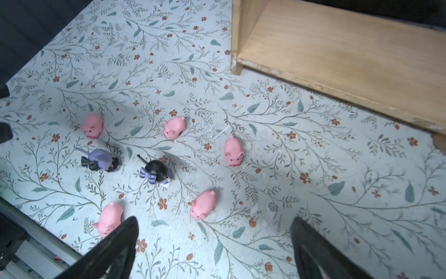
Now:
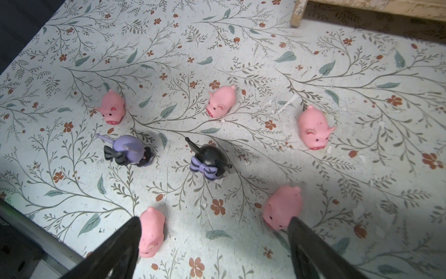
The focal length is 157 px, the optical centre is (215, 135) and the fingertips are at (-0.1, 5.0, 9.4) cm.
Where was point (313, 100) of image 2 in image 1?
[239, 130]
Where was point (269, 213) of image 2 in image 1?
[193, 208]
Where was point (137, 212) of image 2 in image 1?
[103, 205]
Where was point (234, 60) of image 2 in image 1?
[190, 95]
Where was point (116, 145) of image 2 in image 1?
[90, 156]
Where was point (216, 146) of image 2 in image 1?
[167, 159]
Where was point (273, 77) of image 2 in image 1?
[216, 111]
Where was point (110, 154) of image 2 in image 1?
[85, 162]
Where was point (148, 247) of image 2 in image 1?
[106, 229]
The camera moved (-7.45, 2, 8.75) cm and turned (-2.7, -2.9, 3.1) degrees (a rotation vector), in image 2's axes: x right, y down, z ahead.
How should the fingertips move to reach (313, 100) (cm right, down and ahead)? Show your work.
Match in image 1: (239, 130)
Lens distortion: small
With the camera's turn undone = (239, 130) rotated by (2.7, 2.9, -3.1) degrees = (247, 121)
Disparity in x = 247 - 313 = -66 px
Pixels from centre = 247 - 215 = 32 px
Depth = (focal length × move right - pixels from centre × move ahead) / disparity = (157 × (-7.45) - 32 × 8.75) / (-66) = (-1169.65 - 280) / (-66) = -1449.65 / (-66) = 22.0 cm
Right of the camera ≈ 13.8 cm
Down from the camera ≈ -4.6 cm
From the fingertips = (right, down, depth) - fingertips = (13.8, -4.6, 22.0) - (-0.1, 5.0, 9.4) = (13.9, -9.6, 12.6) cm
Would closing now pinch that exact spot? no
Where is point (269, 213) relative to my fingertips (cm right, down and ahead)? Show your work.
Match in image 1: (193, 208)
Lens distortion: small
With the camera's turn undone = (193, 208) rotated by (2.7, 2.9, -3.1) degrees = (205, 200)
Disparity in x = 205 - 269 = -64 px
Pixels from centre = 205 - 215 = -10 px
Depth = (focal length × move right - pixels from centre × move ahead) / disparity = (157 × (-7.45) - (-10) × 8.75) / (-64) = (-1169.65 - (-87.5)) / (-64) = -1082.15 / (-64) = 16.9 cm
Right of the camera ≈ 5.9 cm
Down from the camera ≈ 7.9 cm
From the fingertips = (right, down, depth) - fingertips = (5.9, 7.9, 16.9) - (-0.1, 5.0, 9.4) = (6.0, 2.9, 7.5) cm
Would closing now pinch that exact spot? no
